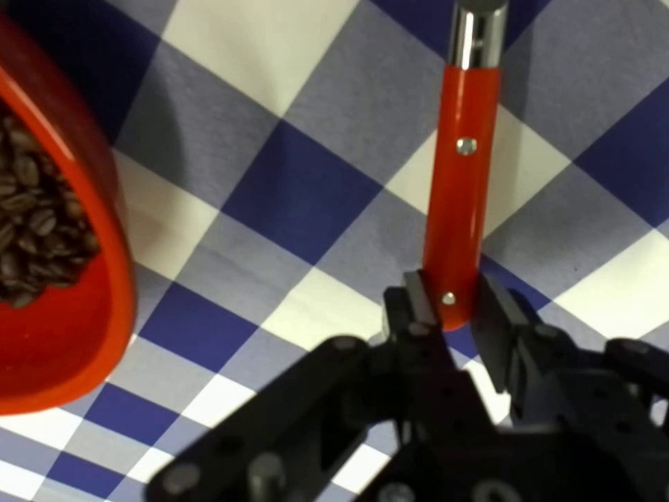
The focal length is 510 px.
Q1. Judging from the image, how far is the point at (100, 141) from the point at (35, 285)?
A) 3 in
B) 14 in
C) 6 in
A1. A

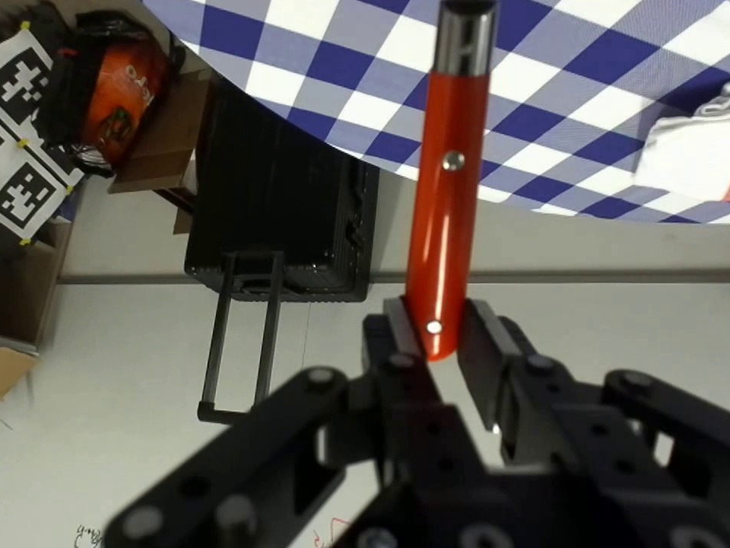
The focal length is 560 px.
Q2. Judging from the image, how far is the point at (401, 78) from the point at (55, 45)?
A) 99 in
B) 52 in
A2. B

